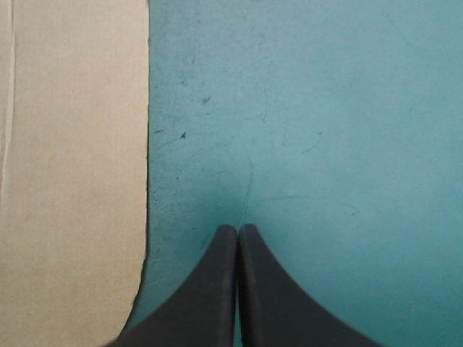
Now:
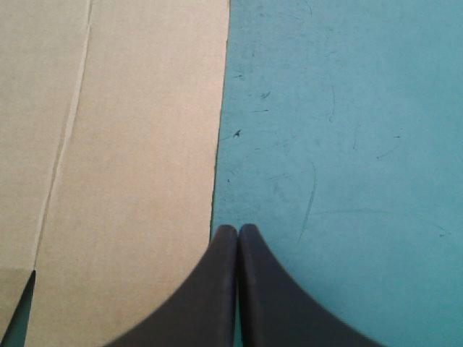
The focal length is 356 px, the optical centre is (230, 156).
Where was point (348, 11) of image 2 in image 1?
[278, 17]
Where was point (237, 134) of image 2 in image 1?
[183, 136]
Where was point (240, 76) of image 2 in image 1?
[183, 82]
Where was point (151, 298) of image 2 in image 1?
[116, 284]
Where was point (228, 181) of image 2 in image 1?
[177, 179]
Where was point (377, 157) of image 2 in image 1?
[303, 151]
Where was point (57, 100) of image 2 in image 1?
[12, 115]
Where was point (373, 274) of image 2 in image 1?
[299, 248]
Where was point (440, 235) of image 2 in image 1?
[352, 213]
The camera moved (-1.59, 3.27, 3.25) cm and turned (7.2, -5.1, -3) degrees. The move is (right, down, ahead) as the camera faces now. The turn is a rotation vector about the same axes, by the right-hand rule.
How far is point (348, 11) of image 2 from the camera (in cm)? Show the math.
Same point in image 1: (278, 17)
Lens distortion: small
Corrected for the turn = (278, 17) rotated by (-7.2, 5.1, 3) degrees = (314, 68)
Disparity in y = 68 - 11 = 57 px
Pixels from centre = 68 - 156 = -88 px
Depth = (focal length * move down - pixels from centre * move ahead) / disparity = (356 * 3.27 - (-88) * 3.25) / 57 = (1164.12 - (-286)) / 57 = 1450.12 / 57 = 25.4 cm
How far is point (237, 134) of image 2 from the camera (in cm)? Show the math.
Same point in image 1: (183, 136)
Lens distortion: small
Corrected for the turn = (183, 136) rotated by (-7.2, 5.1, 3) degrees = (215, 179)
Disparity in y = 179 - 134 = 45 px
Pixels from centre = 179 - 156 = 23 px
Depth = (focal length * move down - pixels from centre * move ahead) / disparity = (356 * 3.27 - 23 * 3.25) / 45 = (1164.12 - 74.75) / 45 = 1089.37 / 45 = 24.2 cm
